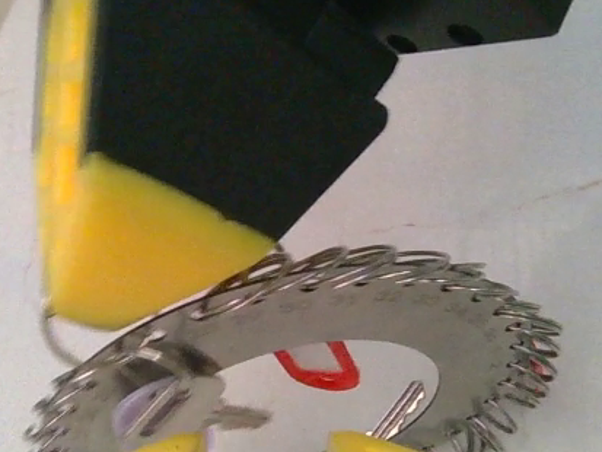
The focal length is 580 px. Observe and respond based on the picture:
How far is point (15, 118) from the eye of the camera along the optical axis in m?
0.52

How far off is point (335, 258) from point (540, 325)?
6.8cm

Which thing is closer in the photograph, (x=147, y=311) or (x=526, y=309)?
(x=147, y=311)

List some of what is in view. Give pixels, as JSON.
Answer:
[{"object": "red-tagged keys", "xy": [317, 368]}, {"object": "keyring", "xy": [401, 321]}]

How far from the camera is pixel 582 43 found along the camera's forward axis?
0.28 metres

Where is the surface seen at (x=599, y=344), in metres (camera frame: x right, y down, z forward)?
(0.107, 0.043, 0.212)

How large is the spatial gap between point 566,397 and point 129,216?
0.18 metres

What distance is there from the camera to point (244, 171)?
3.73 inches

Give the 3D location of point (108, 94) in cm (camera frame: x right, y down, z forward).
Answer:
(-2.7, -1.9, 8.0)

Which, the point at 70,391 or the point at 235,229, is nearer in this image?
the point at 235,229

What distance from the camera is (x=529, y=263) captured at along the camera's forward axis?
238mm

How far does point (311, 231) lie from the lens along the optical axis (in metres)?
0.30

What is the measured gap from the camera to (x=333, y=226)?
0.29m

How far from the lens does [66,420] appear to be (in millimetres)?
131

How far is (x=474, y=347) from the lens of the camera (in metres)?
0.16

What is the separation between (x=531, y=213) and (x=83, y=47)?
20.8 centimetres

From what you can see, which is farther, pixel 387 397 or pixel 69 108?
pixel 387 397

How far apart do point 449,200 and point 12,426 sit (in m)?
0.28
